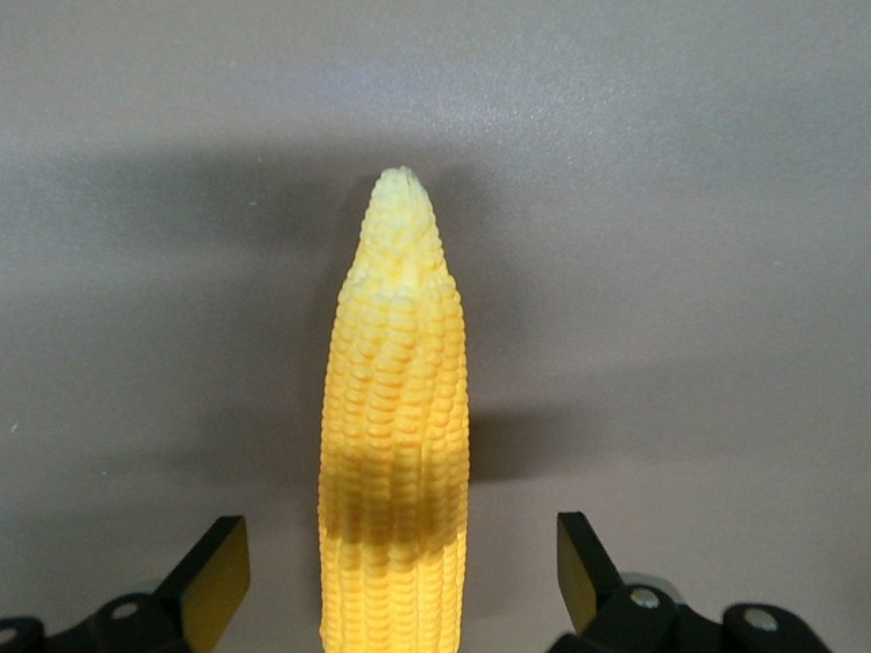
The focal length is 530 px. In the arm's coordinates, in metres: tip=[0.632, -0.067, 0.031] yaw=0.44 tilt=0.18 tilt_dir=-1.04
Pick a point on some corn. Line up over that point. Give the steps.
Corn: at (395, 436)
Going straight down, the gripper lands at: (404, 520)
Gap right in the image ≈ -0.002 m
Gap up in the image ≈ 0.034 m
Image right, in the arm's axes = (cos(yaw), sin(yaw)) = (cos(0.44), sin(0.44)) = (0.905, 0.426)
Image up, in the arm's axes = (-sin(yaw), cos(yaw)) = (-0.426, 0.905)
Move = gap right × image right + gap up × image up = -0.002 × (0.905, 0.426) + 0.034 × (-0.426, 0.905) = (-0.016, 0.030) m
Goal = tip + move = (0.632, -0.067) + (-0.016, 0.030) = (0.616, -0.037) m
Distance to move = √((-0.016)² + 0.030²) = 0.034 m
Lined up before the move (within 0.02 m)? 0.034 ≥ 0.02, so no
